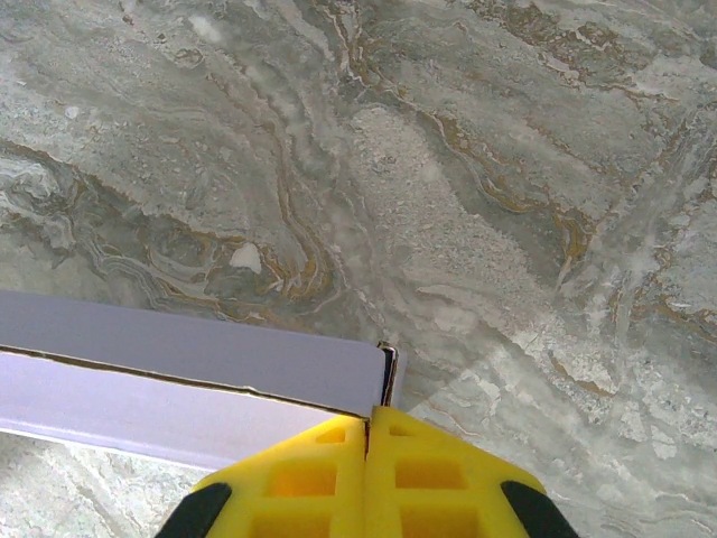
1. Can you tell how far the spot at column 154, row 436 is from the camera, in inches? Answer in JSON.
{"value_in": 4.8}
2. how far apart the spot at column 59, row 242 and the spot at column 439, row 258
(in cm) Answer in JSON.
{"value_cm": 25.4}
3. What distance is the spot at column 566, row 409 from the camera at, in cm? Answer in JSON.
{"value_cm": 23.8}
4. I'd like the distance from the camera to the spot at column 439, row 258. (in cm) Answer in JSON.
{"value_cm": 26.3}
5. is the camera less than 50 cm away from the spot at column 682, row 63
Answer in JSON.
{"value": true}
